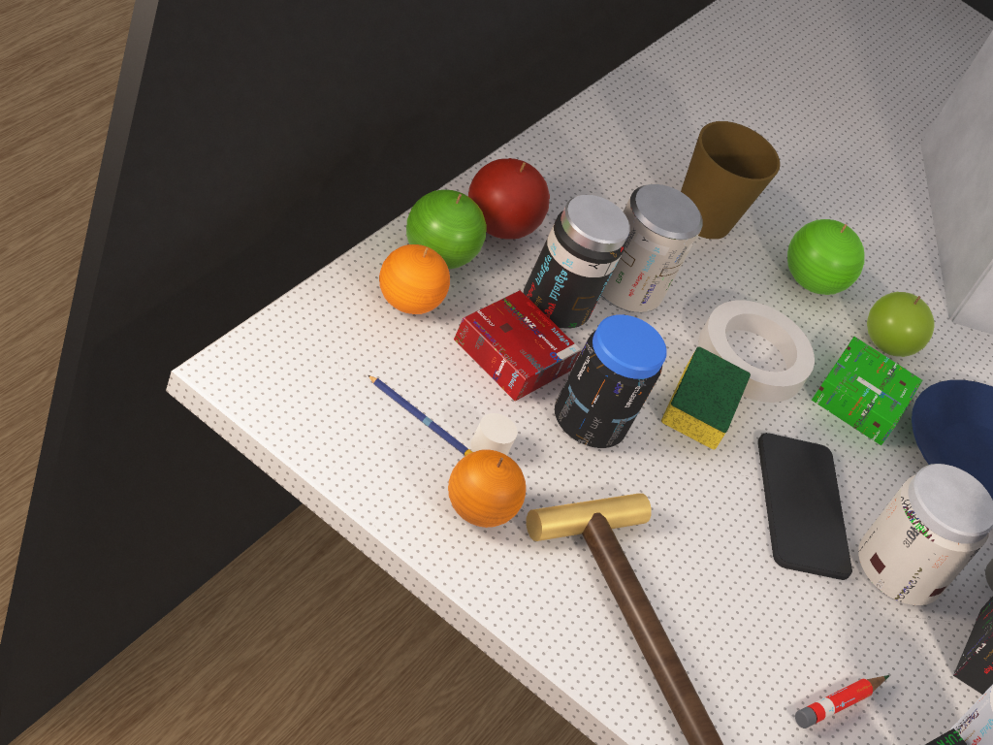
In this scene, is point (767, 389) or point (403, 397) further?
point (767, 389)

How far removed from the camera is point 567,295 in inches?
64.78

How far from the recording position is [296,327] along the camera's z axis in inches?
62.05

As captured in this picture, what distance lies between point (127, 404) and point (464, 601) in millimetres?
453

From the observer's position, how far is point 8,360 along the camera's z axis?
242.5cm

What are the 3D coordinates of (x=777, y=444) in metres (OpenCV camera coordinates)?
(0.263, 0.068, 1.659)

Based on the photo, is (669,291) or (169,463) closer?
(669,291)

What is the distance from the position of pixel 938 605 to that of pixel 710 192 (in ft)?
1.566

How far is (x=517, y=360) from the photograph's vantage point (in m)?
1.592

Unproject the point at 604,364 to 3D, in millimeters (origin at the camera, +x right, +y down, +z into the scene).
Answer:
(93, -7, 1523)

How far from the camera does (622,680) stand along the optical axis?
142.8 centimetres

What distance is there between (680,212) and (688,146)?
11.27 inches

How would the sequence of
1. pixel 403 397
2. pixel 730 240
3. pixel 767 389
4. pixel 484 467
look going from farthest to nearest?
pixel 730 240, pixel 767 389, pixel 403 397, pixel 484 467

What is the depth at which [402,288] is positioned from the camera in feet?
5.223

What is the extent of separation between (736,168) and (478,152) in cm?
35.9

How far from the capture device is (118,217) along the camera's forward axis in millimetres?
1442

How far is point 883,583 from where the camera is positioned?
1573 mm
